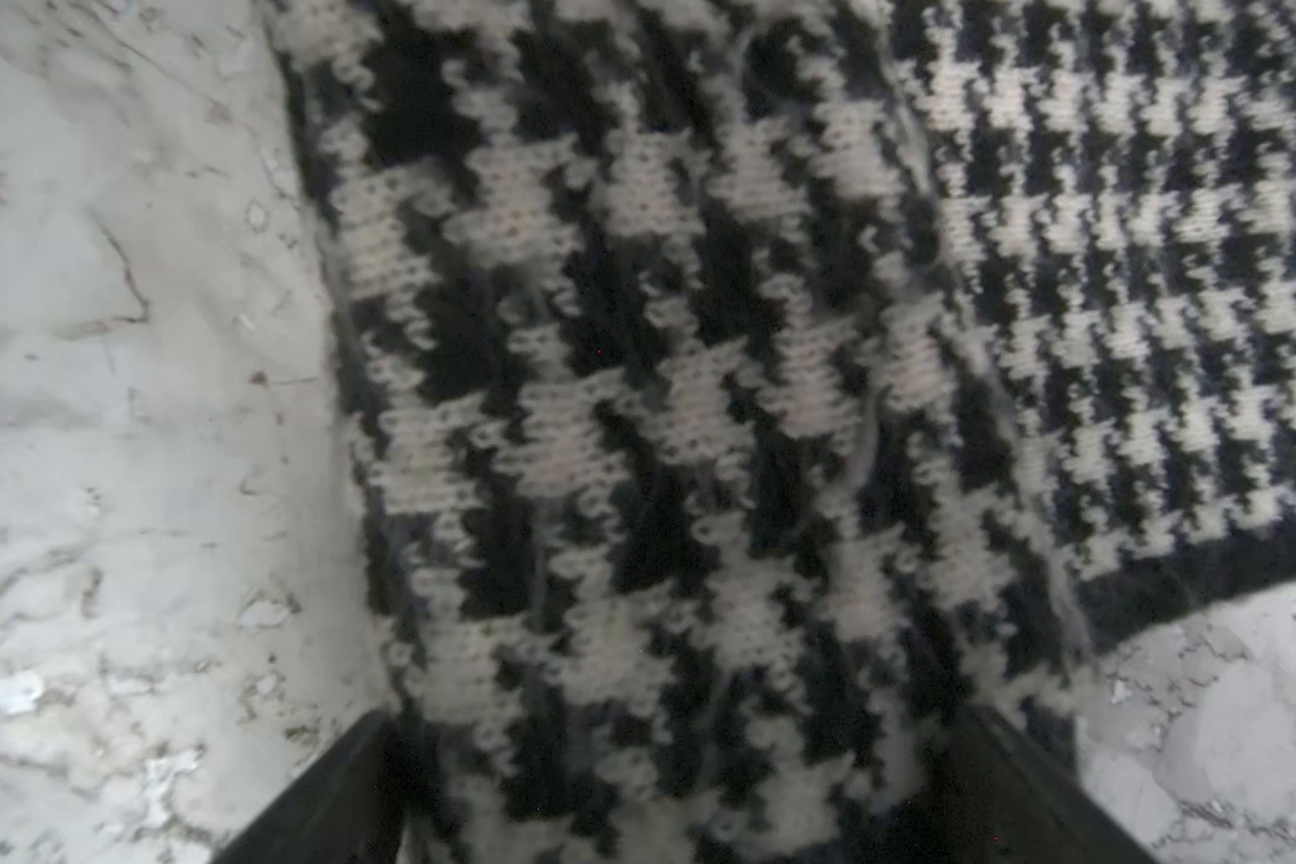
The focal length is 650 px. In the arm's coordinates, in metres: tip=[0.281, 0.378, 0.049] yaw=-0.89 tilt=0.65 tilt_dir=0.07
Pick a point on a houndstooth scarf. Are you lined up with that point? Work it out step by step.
Houndstooth scarf: pixel (821, 248)
Spot straight below the gripper: (665, 752)
Gap right in the image ≈ 0.020 m
Gap up in the image ≈ 0.069 m
Image right, in the arm's axes = (cos(yaw), sin(yaw)) = (cos(-0.89), sin(-0.89)) = (0.629, -0.777)
Image up, in the arm's axes = (-sin(yaw), cos(yaw)) = (0.777, 0.629)
Move = gap right × image right + gap up × image up = 0.020 × (0.629, -0.777) + 0.069 × (0.777, 0.629) = (0.066, 0.028) m
Target = tip + move = (0.281, 0.378) + (0.066, 0.028) = (0.347, 0.406) m
Length of the move = √(0.066² + 0.028²) = 0.072 m
Lined up (within 0.02 m)? 0.072 ≥ 0.02, so no
